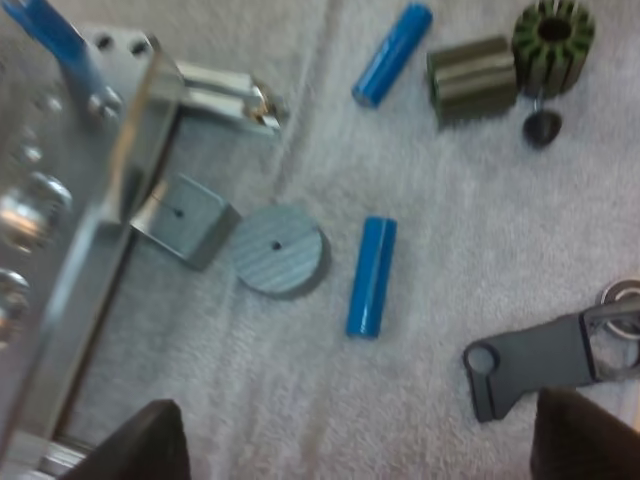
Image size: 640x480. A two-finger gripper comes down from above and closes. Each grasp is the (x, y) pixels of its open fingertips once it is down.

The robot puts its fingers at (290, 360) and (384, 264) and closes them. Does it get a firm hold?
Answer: No

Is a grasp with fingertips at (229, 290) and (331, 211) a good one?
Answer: Yes

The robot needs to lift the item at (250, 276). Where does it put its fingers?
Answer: [[239, 302], [332, 213]]

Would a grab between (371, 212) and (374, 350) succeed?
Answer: Yes

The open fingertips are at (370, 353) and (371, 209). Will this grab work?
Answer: Yes

